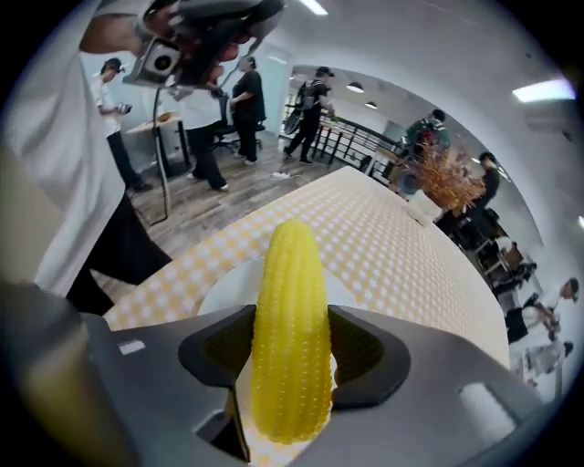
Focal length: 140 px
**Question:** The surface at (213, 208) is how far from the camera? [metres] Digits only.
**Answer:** 1.28

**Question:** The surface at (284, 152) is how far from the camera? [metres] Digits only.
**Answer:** 2.55

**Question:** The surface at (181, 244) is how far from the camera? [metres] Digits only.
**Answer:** 0.98

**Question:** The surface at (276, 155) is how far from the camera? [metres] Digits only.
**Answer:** 2.38

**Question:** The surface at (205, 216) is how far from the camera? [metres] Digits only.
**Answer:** 1.20

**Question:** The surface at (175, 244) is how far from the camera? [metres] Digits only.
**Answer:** 0.96

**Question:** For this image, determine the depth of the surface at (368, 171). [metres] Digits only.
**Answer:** 1.96

